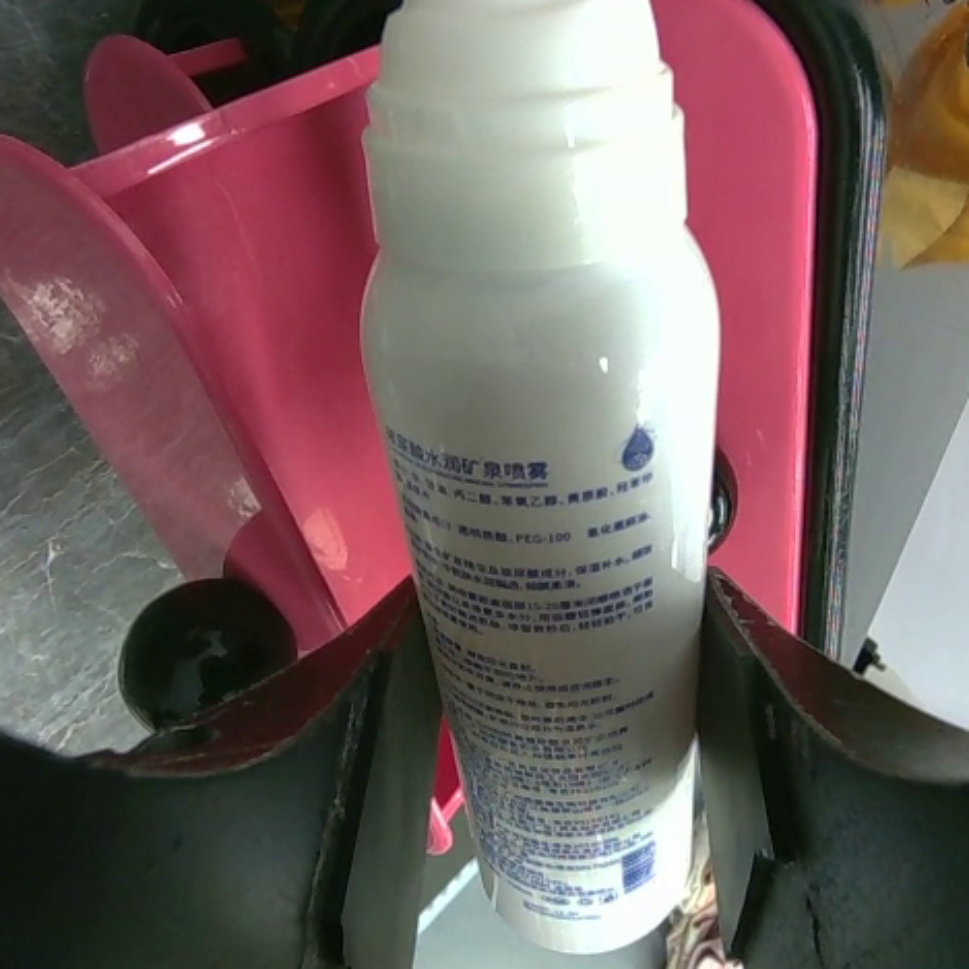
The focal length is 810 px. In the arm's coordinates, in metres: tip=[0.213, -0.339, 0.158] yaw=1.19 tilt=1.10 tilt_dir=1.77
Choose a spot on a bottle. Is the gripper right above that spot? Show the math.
Bottle: pixel (538, 505)
Spot straight below the gripper: (116, 458)
Error right in the image ≈ -0.040 m, ignoring height (the point only appears right of the landing spot because of the viewpoint)
Error up in the image ≈ 0.036 m, ignoring height (the point only appears below the landing spot because of the viewpoint)
Image right, in the arm's axes = (cos(yaw), sin(yaw)) = (cos(1.19), sin(1.19)) = (0.372, 0.928)
Image up, in the arm's axes = (-sin(yaw), cos(yaw)) = (-0.928, 0.372)
Move = error right × image right + error up × image up = -0.040 × (0.372, 0.928) + 0.036 × (-0.928, 0.372) = (-0.048, -0.024) m
Target = tip + move = (0.213, -0.339) + (-0.048, -0.024) = (0.165, -0.363) m
Length of the move = √((-0.048)² + (-0.024)²) = 0.054 m
Lined up (within 0.02 m)? 0.054 ≥ 0.02, so no
